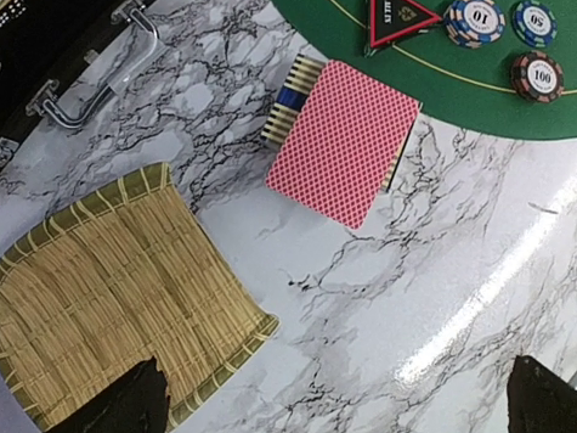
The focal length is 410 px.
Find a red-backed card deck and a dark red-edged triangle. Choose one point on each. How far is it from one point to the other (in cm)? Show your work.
Red-backed card deck: at (355, 121), depth ~ 24.7 cm
Dark red-edged triangle: at (395, 15), depth ~ 28.3 cm
Offset in the image plane ~ 9.0 cm
Depth offset = 28.3 - 24.7 = 3.6 cm
Total distance = sqrt(offset in the image plane**2 + depth offset**2) = sqrt(9.0**2 + 3.6**2) = 9.7 cm
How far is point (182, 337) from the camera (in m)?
0.242
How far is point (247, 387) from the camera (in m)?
0.258
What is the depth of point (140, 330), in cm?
25.0
